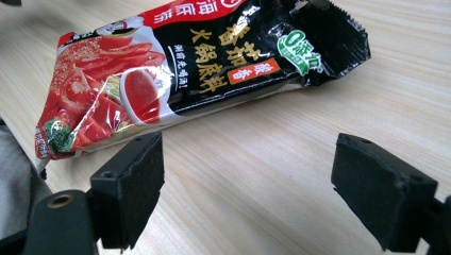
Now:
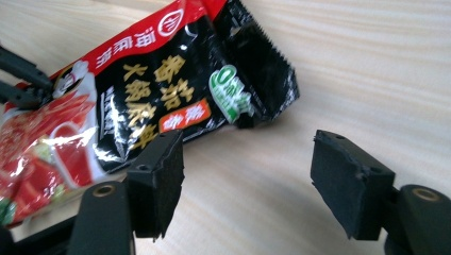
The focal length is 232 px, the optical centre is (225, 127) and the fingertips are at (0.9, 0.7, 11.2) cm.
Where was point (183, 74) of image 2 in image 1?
[249, 39]
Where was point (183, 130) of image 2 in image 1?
[252, 79]
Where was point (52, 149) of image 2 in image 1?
[121, 87]
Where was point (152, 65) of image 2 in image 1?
[216, 31]
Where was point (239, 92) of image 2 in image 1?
[310, 52]
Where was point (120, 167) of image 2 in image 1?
[189, 109]
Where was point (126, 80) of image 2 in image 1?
[194, 42]
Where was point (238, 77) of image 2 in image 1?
[308, 40]
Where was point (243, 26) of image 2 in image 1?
[310, 0]
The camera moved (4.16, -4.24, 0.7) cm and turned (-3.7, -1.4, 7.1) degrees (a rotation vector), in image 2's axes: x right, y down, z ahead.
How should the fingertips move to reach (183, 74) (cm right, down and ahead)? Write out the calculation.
Match in image 1: (249, 39)
Lens distortion: small
Corrected for the turn = (249, 39) rotated by (3.7, 1.4, -7.1) degrees = (243, 18)
Disparity in x = 243 - 183 = 60 px
Pixels from centre = 243 - 225 = 18 px
Depth = (focal length * move right - pixels from centre * move ahead) / disparity = (232 * 4.16 - 18 * 0.7) / 60 = (965.12 - 12.6) / 60 = 952.52 / 60 = 15.9 cm
Right of the camera = (x - centre x) * depth / focal length = (183 - 225) * 15.9 / 232 = -2.9 cm
Down from the camera = (y - centre y) * depth / focal length = (74 - 127) * 15.9 / 232 = -3.6 cm
Offset = (right, down, depth) - fingertips = (-2.9, -3.6, 15.9) - (0.9, 0.7, 11.2) = (-3.8, -4.3, 4.7) cm
Between the fingers? no
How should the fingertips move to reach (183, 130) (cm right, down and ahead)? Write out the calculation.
Match in image 1: (252, 79)
Lens distortion: small
Corrected for the turn = (252, 79) rotated by (3.7, 1.4, -7.1) degrees = (251, 60)
Disparity in y = 60 - 130 = -70 px
Pixels from centre = 60 - 127 = -67 px
Depth = (focal length * move down - pixels from centre * move ahead) / disparity = (232 * (-4.24) - (-67) * 0.7) / (-70) = (-983.68 - (-46.9)) / (-70) = -936.78 / (-70) = 13.4 cm
Right of the camera = (x - centre x) * depth / focal length = (183 - 225) * 13.4 / 232 = -2.4 cm
Down from the camera = (y - centre y) * depth / focal length = (130 - 127) * 13.4 / 232 = 0.2 cm
Offset = (right, down, depth) - fingertips = (-2.4, 0.2, 13.4) - (0.9, 0.7, 11.2) = (-3.3, -0.5, 2.2) cm
Between the fingers? no
